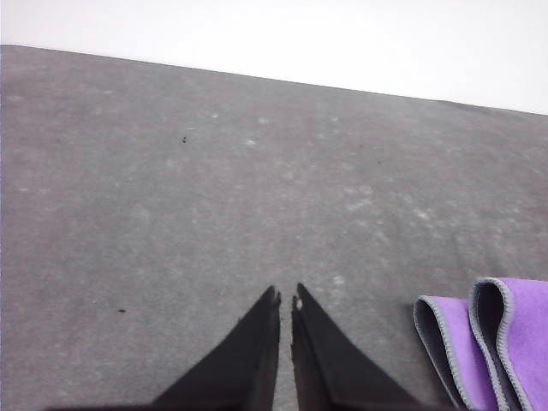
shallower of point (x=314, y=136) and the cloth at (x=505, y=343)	The cloth at (x=505, y=343).
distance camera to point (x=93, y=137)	426 millimetres.
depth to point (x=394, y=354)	251 millimetres.
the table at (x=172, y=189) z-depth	369 millimetres.
